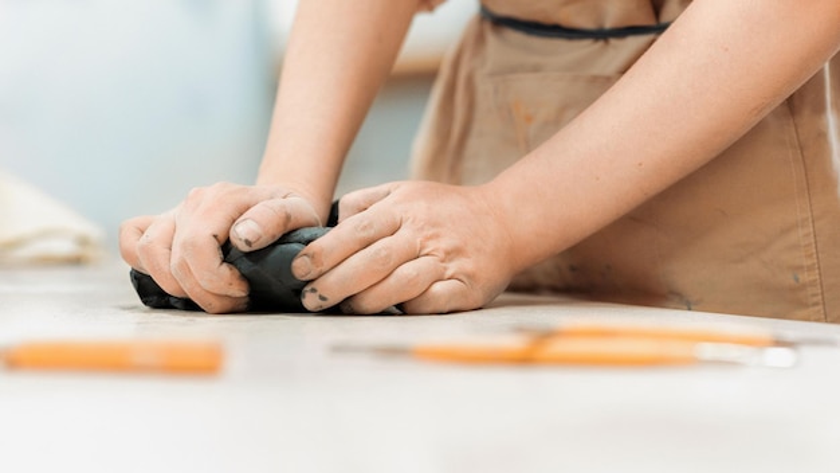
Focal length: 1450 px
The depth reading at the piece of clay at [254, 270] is 35.2 in.
